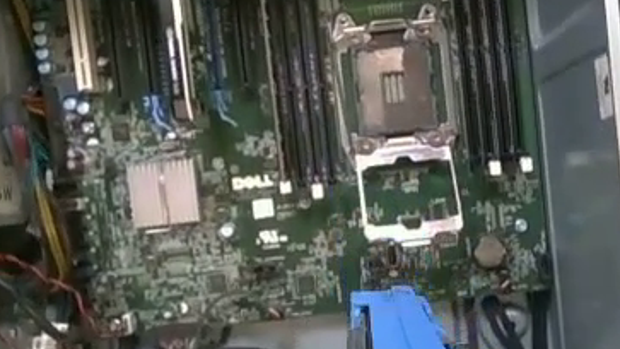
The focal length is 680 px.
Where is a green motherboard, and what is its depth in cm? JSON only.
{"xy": [284, 55], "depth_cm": 44.9}
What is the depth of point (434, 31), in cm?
44.9
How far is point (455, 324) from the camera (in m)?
0.482
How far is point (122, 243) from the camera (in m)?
0.459
